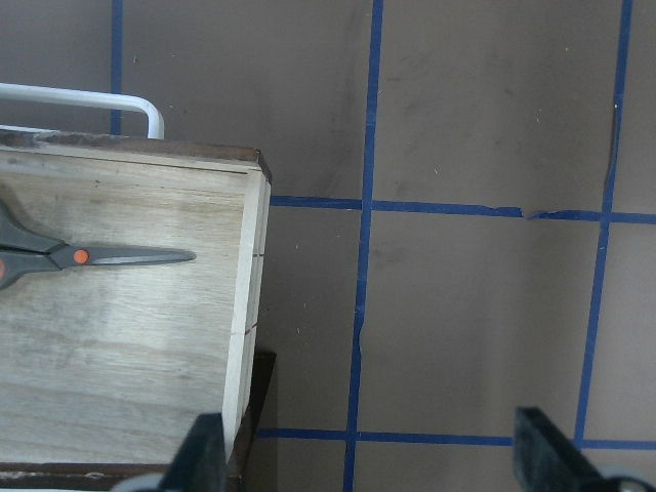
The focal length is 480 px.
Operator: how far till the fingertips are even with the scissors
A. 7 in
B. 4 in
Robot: A.
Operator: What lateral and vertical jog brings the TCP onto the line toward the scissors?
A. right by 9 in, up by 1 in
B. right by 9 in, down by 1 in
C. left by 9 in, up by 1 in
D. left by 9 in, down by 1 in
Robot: C.
